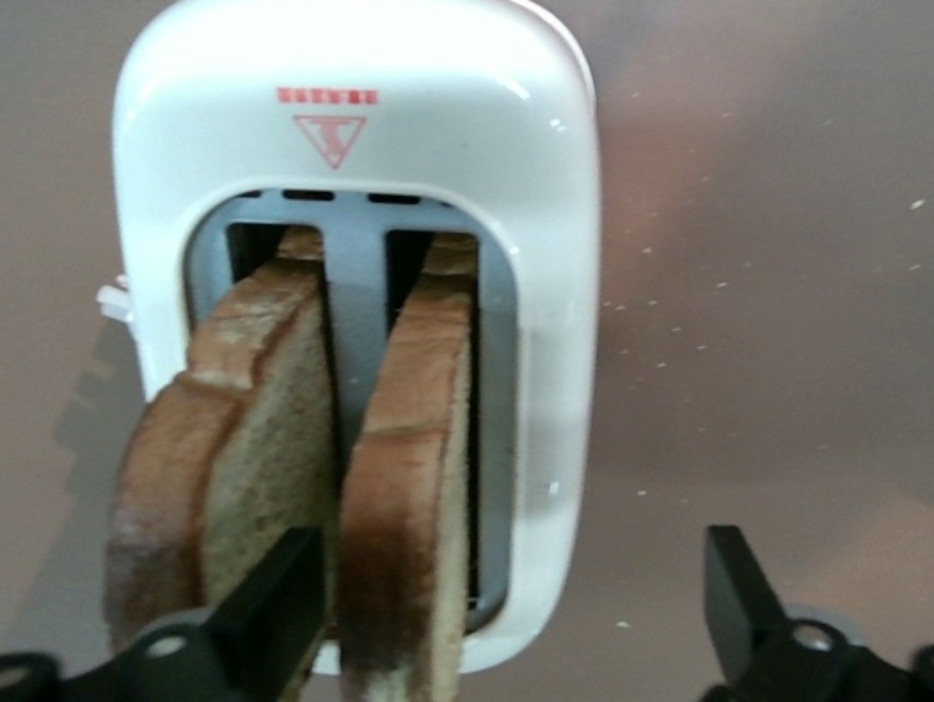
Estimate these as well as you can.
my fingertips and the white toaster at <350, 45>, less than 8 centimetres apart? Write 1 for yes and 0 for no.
0

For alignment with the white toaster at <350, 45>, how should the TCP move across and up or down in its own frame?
left by 3.9 centimetres, up by 11.8 centimetres

